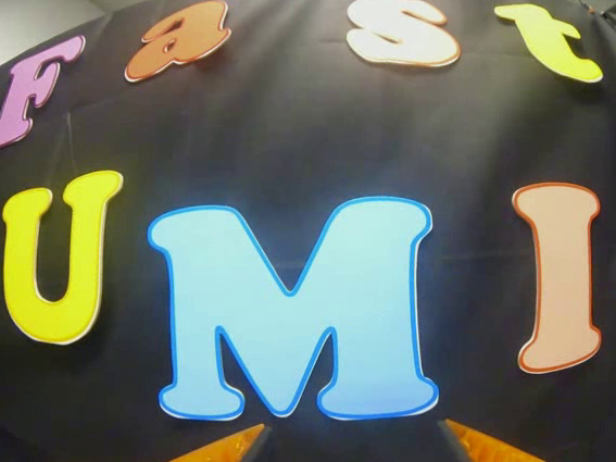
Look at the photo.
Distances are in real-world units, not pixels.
Going straight from the spot at (529,435) to the spot at (189,395) covers 46.0cm.
Going straight from the spot at (577,71) to the spot at (263,99) covers 55.1cm.
Going straight from the spot at (118,360) to the spot at (401,421) covers 37.6cm.
Relative to the camera, the spot at (153,287) sits at a depth of 39.9cm.
The estimated depth of the spot at (118,360) from the camera is 38.5cm.
The distance between the lens and the spot at (263,99) is 45.1cm.
For the spot at (577,71) versus the spot at (401,421), the deeper object is the spot at (577,71).
The spot at (529,435) appears at a camera distance of 32.0cm.
